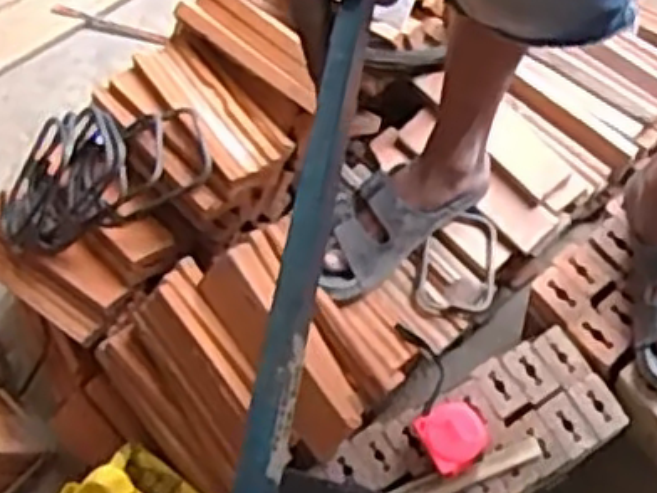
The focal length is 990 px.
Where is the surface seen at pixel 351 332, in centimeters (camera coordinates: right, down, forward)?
(2.8, 9.7, 113.4)

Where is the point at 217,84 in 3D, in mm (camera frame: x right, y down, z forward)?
(-129, -192, 1165)

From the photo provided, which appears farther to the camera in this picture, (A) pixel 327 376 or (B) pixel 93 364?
(B) pixel 93 364

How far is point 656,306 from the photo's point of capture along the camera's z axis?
105.2 cm

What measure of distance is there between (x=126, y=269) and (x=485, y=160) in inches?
17.44

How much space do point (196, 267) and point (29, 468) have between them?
39.2cm

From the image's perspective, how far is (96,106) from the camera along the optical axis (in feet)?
3.871

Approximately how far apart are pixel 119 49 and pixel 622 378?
98.0 cm

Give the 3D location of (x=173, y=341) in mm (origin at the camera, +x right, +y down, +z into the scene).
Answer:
(-166, 101, 1098)

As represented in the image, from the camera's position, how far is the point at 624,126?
1.251 metres

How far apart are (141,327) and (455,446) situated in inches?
14.63

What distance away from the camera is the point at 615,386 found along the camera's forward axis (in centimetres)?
108.8

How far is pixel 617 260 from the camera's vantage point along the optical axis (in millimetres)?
1128

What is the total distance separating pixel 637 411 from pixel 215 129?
22.41 inches

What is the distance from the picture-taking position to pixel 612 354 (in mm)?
1092

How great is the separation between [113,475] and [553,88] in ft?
2.283

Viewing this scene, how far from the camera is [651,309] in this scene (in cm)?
106.9

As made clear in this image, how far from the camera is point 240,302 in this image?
3.602ft

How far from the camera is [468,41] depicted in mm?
991
